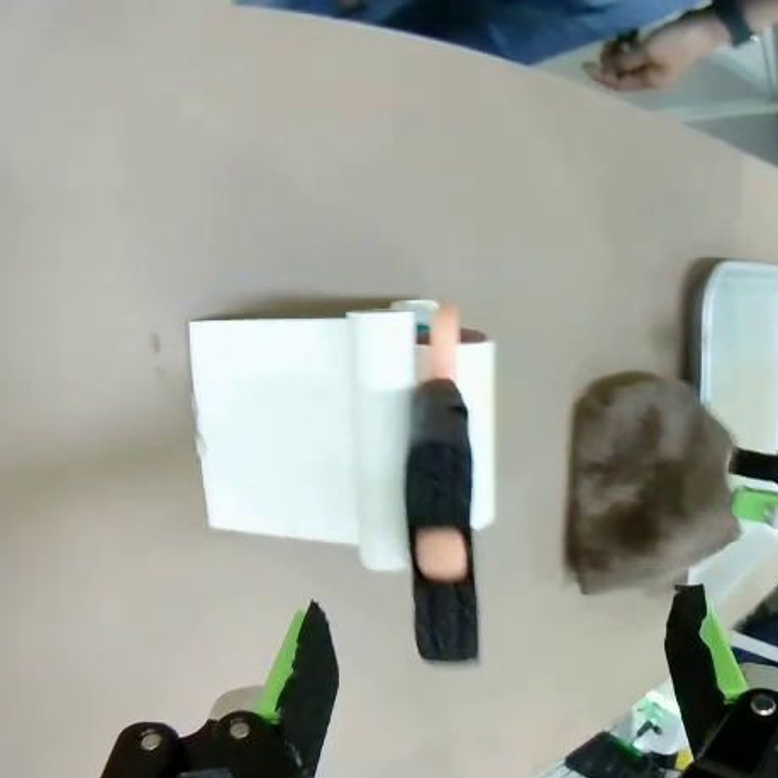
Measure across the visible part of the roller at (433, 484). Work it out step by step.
Real size ~ 2.0 cm
Edges: (405, 485), (471, 483)
Size in the image = sqrt((471 - 405)**2 + (485 - 483)**2) = 66 px
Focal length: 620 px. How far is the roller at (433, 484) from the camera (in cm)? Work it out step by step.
Depth = focal length * real size / size in the image = 620 * 2.0 / 66 = 18.8 cm
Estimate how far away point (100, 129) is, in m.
0.225
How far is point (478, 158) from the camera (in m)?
0.359
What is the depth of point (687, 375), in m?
0.546
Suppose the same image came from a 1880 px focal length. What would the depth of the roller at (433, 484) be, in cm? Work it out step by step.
Depth = focal length * real size / size in the image = 1880 * 2.0 / 66 = 57.0 cm
